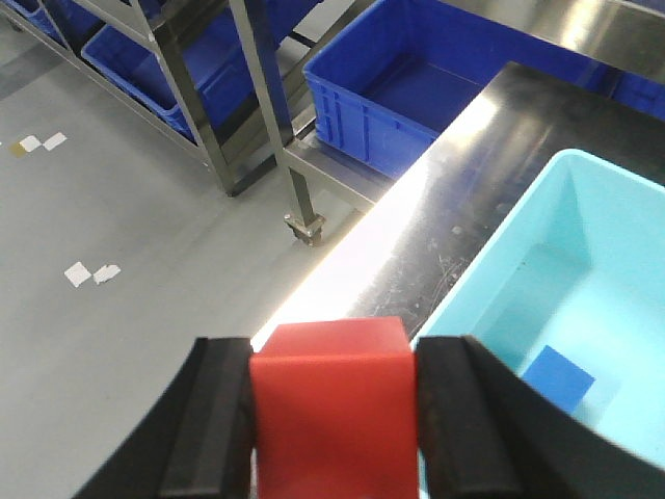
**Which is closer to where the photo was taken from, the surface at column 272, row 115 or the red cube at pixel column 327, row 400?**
red cube at pixel column 327, row 400

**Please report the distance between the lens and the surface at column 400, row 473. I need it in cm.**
10.8

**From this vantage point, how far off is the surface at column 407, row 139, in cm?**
89.8

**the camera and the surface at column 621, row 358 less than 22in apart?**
yep

